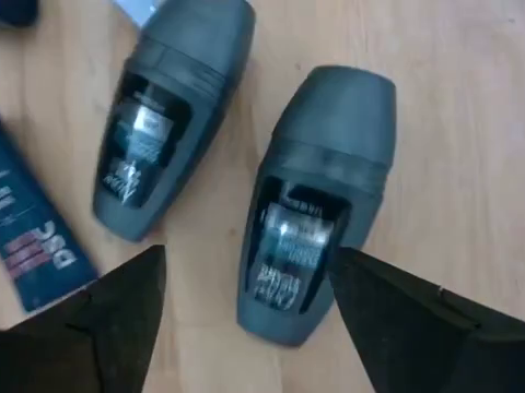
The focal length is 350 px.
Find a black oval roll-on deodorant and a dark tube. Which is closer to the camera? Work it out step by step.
Black oval roll-on deodorant: at (328, 158), depth ≈ 11.7 cm
Dark tube: at (49, 268), depth ≈ 17.0 cm
Depths: 11.7 < 17.0
Answer: black oval roll-on deodorant
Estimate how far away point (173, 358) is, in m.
0.167
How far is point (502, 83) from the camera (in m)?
0.146
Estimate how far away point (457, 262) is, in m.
0.146
